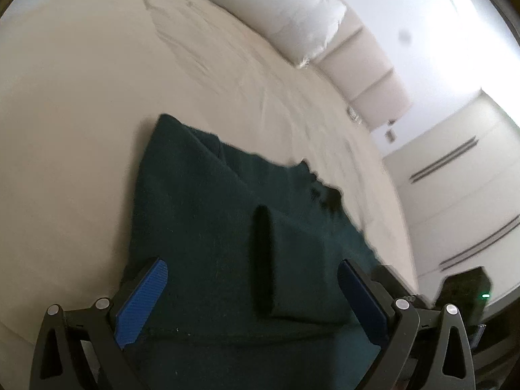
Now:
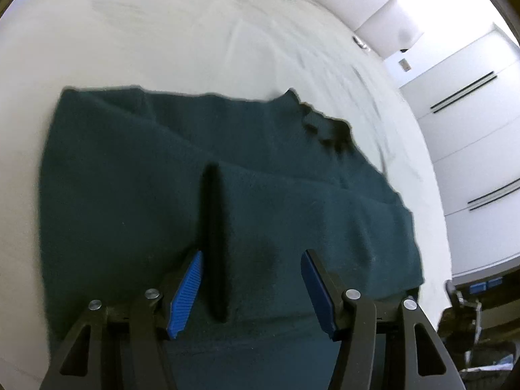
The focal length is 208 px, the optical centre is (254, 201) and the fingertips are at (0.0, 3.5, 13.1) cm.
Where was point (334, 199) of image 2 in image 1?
[329, 245]
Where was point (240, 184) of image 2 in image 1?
[279, 223]
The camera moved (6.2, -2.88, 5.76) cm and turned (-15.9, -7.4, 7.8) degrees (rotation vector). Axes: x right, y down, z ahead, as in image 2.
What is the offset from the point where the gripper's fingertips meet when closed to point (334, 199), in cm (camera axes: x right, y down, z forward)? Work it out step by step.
Same point in image 1: (329, 245)
Lens distortion: too large to triangulate
Depth by eye ≈ 18.9 cm
Right of the camera ≈ 7.7 cm
Down from the camera ≈ -0.3 cm
Offset = (right, down, depth) - fingertips = (7.7, -0.3, 18.9) - (0.0, 3.5, 13.1) = (7.7, -3.8, 5.8) cm
Would closing now pinch that exact spot? no
